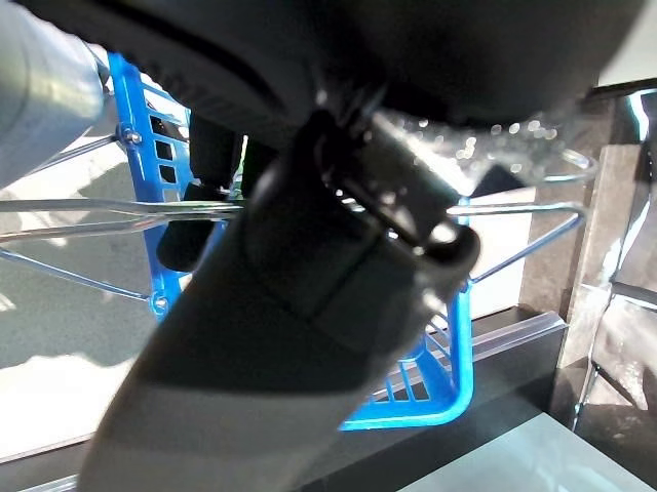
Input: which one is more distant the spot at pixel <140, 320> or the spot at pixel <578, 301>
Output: The spot at pixel <578, 301>
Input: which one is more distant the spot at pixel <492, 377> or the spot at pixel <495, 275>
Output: The spot at pixel <495, 275>
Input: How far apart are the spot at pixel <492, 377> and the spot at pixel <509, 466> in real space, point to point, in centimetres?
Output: Approx. 24cm
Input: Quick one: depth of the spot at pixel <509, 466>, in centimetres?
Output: Approx. 78cm
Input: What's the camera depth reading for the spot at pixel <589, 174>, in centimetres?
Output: Approx. 74cm
